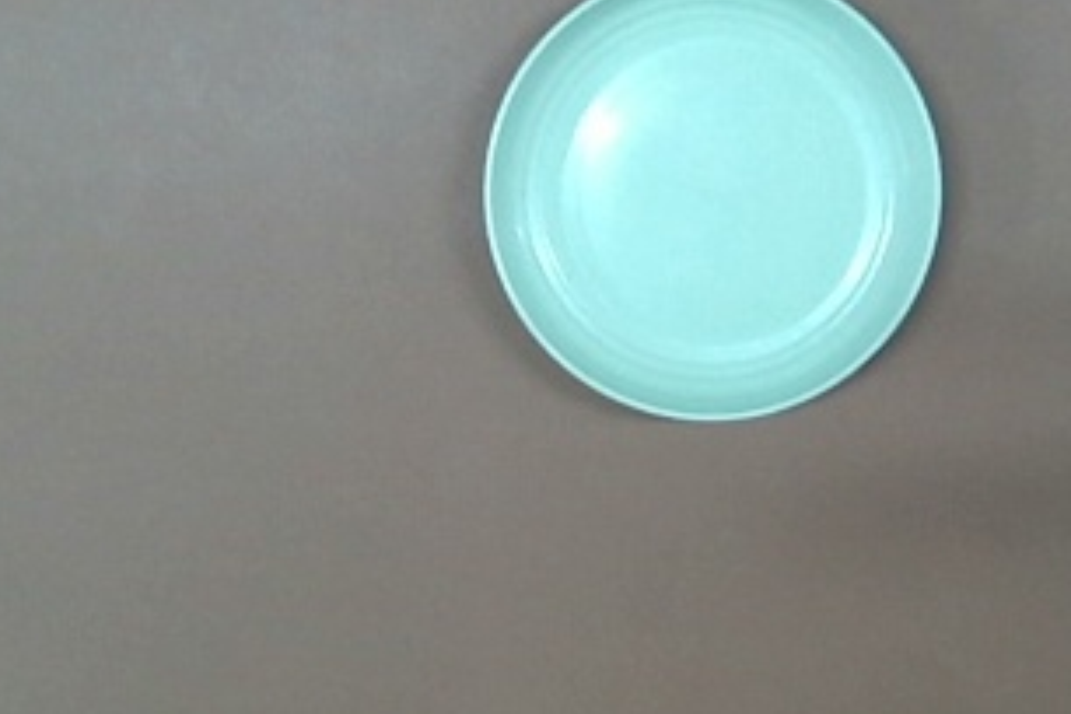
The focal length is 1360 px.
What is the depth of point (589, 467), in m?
0.636
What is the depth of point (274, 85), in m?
0.609
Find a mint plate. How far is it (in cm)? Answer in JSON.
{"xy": [715, 194], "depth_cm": 61.1}
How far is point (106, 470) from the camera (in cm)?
63.5
